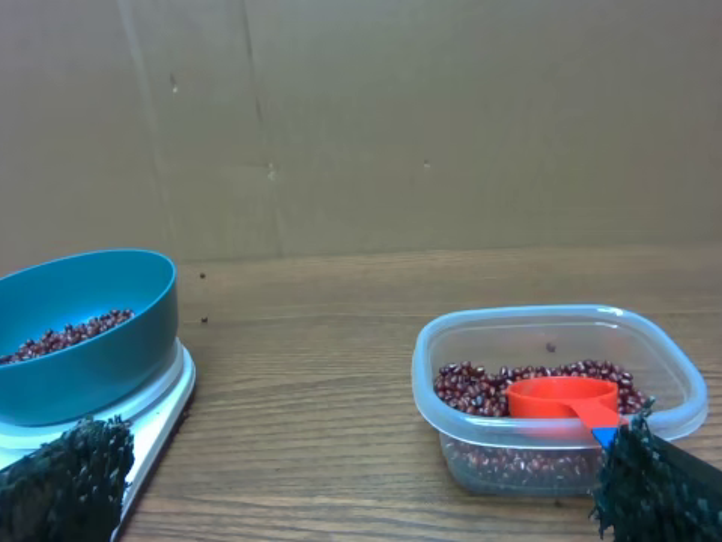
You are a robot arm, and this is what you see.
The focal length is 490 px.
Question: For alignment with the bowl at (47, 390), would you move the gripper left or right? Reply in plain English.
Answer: Compared with the jaws, the bowl at (47, 390) is off to the left.

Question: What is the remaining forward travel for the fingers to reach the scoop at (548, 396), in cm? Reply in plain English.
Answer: Along where the gripper points, the separation between its tips and the scoop at (548, 396) is 16.6 cm.

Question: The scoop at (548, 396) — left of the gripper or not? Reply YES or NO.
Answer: NO

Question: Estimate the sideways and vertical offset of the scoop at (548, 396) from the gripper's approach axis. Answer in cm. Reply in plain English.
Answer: The alignment correction needed for the scoop at (548, 396) in gripper coordinates is 10.6 cm to the right and 12.2 cm down.

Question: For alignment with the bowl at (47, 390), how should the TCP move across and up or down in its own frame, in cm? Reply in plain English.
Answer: In the end effector's frame, pointing the fingers straight at the bowl at (47, 390) calls for a shift of 19.9 cm to the left and 11.9 cm down.

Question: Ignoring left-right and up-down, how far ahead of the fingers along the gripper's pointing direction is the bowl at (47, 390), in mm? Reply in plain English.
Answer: The axial distance from the jaws to the bowl at (47, 390) is 164 mm.

